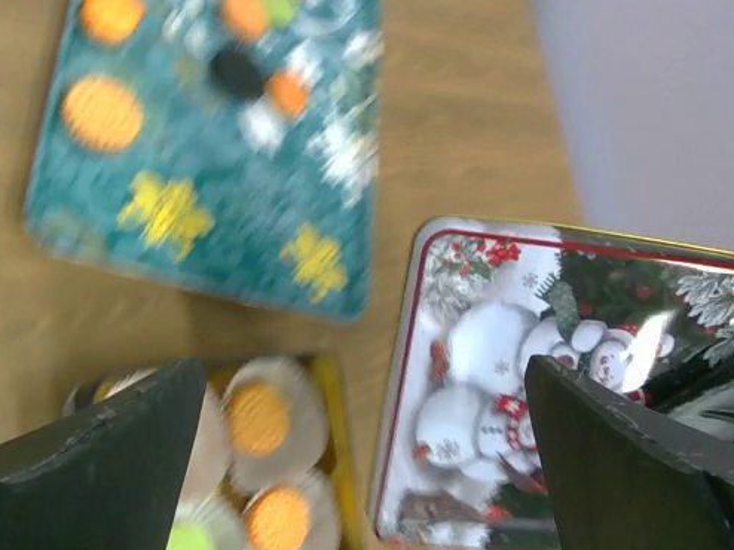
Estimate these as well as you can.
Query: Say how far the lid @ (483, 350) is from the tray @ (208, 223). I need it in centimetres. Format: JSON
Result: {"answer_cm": 25.0}
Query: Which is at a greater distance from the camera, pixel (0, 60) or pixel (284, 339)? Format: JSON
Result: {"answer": "pixel (284, 339)"}
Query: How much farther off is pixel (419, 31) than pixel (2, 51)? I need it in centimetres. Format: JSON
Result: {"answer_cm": 30.9}
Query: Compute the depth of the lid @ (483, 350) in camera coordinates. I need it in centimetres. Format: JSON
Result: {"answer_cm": 26.3}
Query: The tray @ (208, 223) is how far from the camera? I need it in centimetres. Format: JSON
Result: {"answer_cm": 43.2}
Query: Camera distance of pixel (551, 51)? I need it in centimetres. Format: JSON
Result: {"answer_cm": 89.9}
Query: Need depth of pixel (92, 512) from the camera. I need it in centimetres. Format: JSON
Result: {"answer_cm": 9.0}
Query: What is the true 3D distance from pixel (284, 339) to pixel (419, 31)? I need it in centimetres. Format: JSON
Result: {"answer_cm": 41.3}
